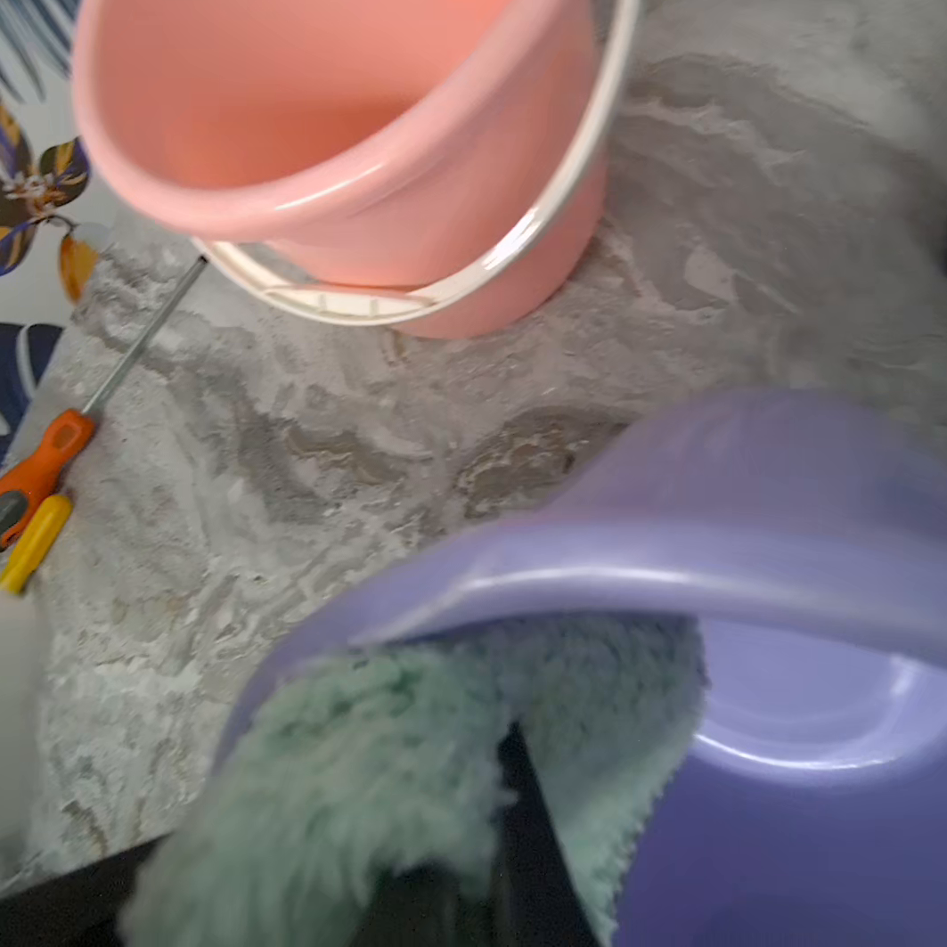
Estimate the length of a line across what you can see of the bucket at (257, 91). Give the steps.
Physical size ≈ 19.8 cm
Edges: (76, 107), (614, 107)
Size in the image = 614 − 76 = 538 px
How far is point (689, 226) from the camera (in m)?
0.327
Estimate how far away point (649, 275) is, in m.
0.327
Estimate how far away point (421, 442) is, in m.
0.344
